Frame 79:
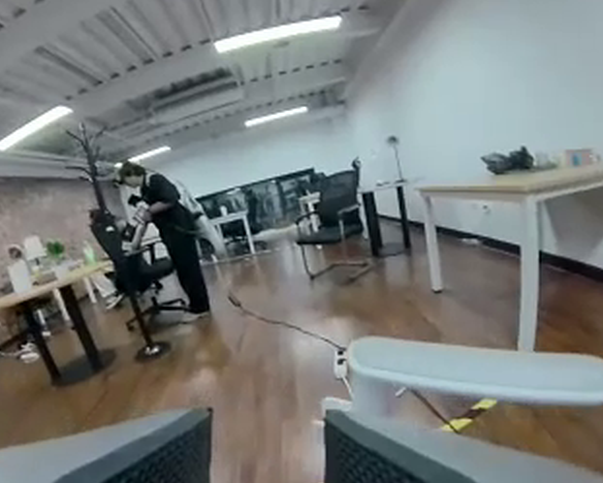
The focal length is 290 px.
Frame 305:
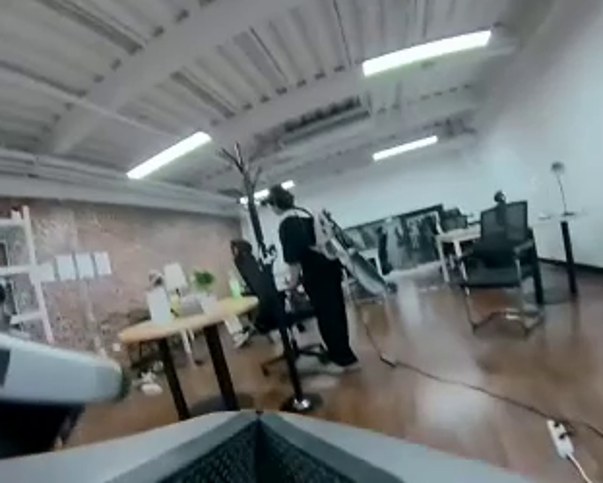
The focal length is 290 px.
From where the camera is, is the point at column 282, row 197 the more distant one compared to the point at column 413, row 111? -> Nope
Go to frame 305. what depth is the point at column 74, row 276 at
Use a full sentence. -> The camera is separated from the point at column 74, row 276 by 297 centimeters.
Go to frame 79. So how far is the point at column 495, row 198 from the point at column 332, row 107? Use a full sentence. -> The point at column 332, row 107 lies at a distance from the point at column 495, row 198 of about 478 centimeters.
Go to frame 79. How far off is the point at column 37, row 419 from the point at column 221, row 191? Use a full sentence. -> Measured point to point, the point at column 221, row 191 and the point at column 37, row 419 are 474 centimeters apart.
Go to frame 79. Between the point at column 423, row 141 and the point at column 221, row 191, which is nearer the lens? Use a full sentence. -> The point at column 221, row 191 and the point at column 423, row 141 differ in depth, and the closer of them is the point at column 423, row 141.
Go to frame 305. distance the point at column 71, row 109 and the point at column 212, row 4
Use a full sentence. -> The straight-line distance between the point at column 71, row 109 and the point at column 212, row 4 is 179 centimeters.
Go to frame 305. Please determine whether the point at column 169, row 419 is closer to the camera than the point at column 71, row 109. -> Yep
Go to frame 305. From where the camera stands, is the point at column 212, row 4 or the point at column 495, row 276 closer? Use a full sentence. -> Looking at the point at column 212, row 4 and the point at column 495, row 276, the camera sits closer to the point at column 212, row 4.
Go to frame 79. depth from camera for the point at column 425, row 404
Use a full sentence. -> The depth of the point at column 425, row 404 is 102 centimeters.
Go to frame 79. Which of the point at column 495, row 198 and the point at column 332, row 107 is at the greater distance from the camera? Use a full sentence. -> Of the two, the point at column 495, row 198 and the point at column 332, row 107, the farther is the point at column 332, row 107.
